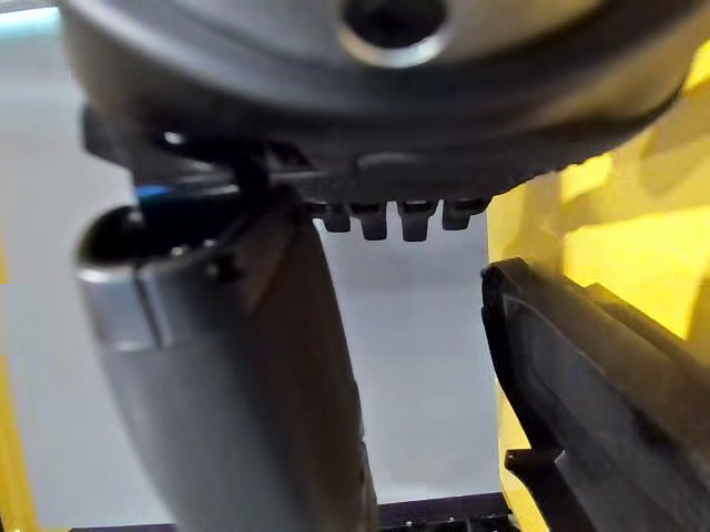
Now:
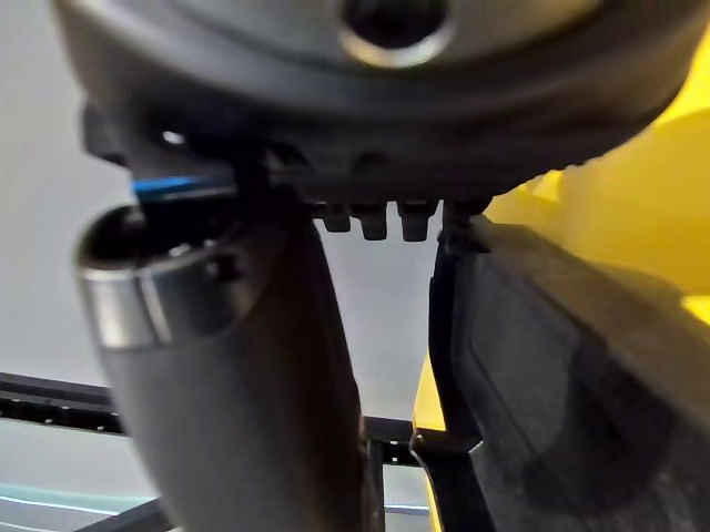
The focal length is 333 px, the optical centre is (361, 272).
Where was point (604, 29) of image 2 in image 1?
on the gripper
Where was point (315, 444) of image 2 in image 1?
on the gripper
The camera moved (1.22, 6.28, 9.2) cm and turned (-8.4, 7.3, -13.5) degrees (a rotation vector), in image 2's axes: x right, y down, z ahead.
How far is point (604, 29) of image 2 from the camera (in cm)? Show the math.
Match in image 1: it moves with the camera, so can't triangulate
Depth by eye ≈ 4.7 cm
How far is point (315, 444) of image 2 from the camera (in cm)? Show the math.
Match in image 1: it moves with the camera, so can't triangulate
Depth by eye ≈ 6.5 cm
